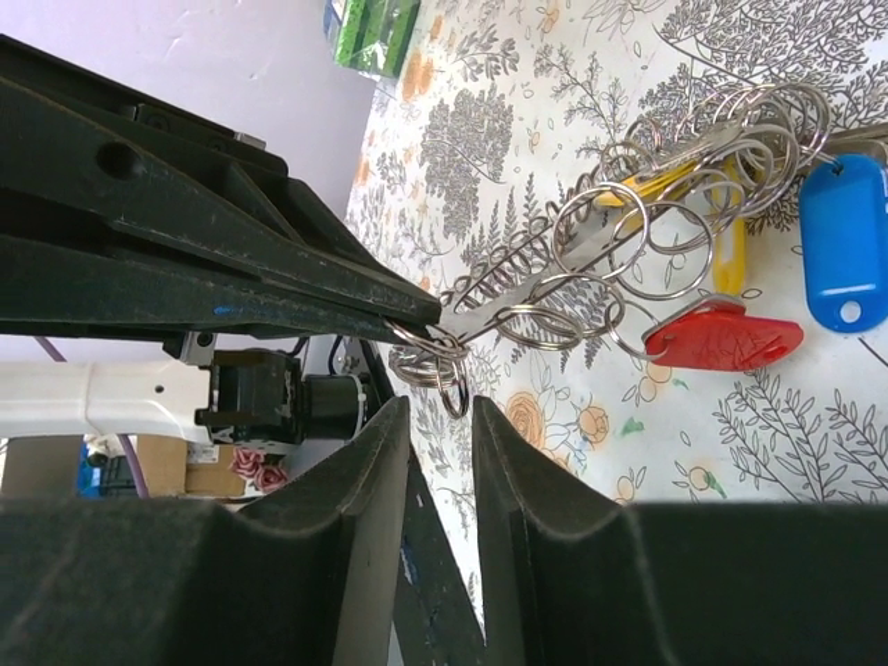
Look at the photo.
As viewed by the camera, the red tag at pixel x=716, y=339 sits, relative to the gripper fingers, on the right.
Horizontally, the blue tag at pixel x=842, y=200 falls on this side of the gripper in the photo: right
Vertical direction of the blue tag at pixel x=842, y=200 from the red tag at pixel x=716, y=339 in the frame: up
